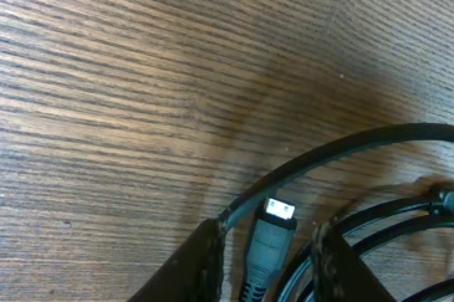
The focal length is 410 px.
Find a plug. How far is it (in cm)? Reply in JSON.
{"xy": [274, 228], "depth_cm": 14.2}
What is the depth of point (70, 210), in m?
0.120
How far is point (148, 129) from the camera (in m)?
0.123
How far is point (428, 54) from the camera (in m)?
0.159
